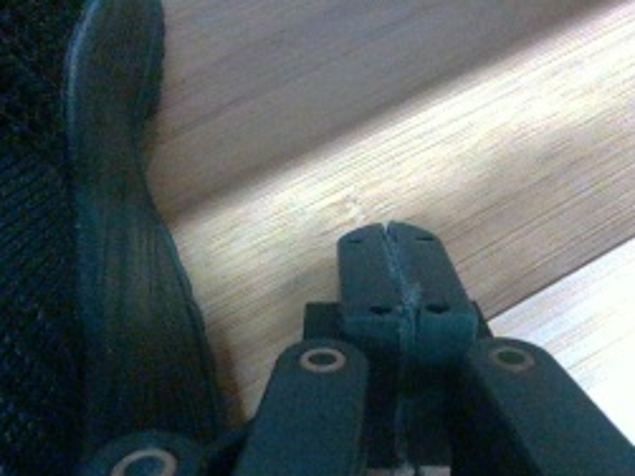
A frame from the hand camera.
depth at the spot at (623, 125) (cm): 12.7
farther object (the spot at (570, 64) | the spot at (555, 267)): spot at (570, 64)
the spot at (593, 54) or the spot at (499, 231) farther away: spot at (593, 54)
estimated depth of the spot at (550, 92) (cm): 13.5
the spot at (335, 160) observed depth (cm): 13.5
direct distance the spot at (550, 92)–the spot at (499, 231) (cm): 4.3
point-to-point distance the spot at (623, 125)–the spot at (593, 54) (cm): 2.4
